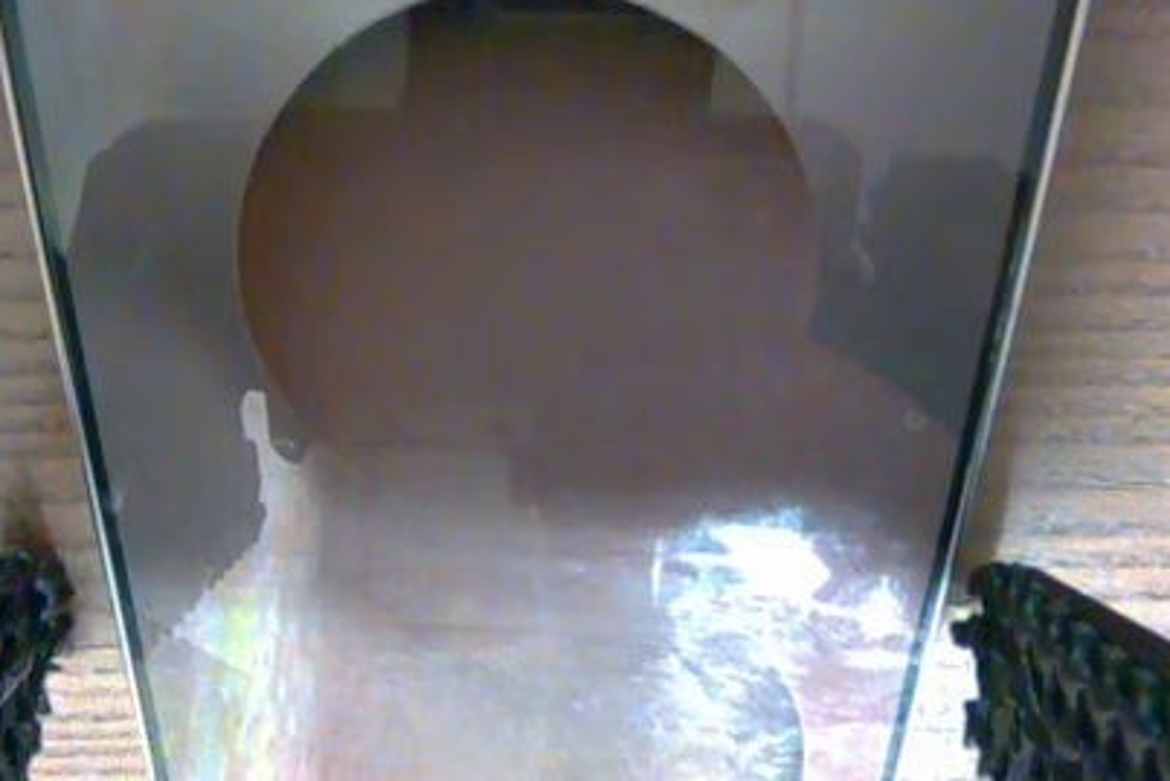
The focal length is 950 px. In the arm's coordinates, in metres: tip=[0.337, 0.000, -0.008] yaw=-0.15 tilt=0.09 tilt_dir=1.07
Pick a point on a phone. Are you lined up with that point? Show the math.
Phone: at (541, 59)
Spot straight below the gripper: (523, 606)
Gap right in the picture ≈ 0.001 m
Gap up in the picture ≈ 0.055 m
Picture right, in the arm's axes = (cos(yaw), sin(yaw)) = (cos(-0.15), sin(-0.15)) = (0.989, -0.149)
Picture up, in the arm's axes = (-sin(yaw), cos(yaw)) = (0.149, 0.989)
Move = gap right × picture right + gap up × picture up = 0.001 × (0.989, -0.149) + 0.055 × (0.149, 0.989) = (0.009, 0.054) m
Target = tip + move = (0.337, 0.000) + (0.009, 0.054) = (0.346, 0.054) m
Length of the move = √(0.009² + 0.054²) = 0.055 m
Lined up (within 0.02 m)? 0.055 ≥ 0.02, so no
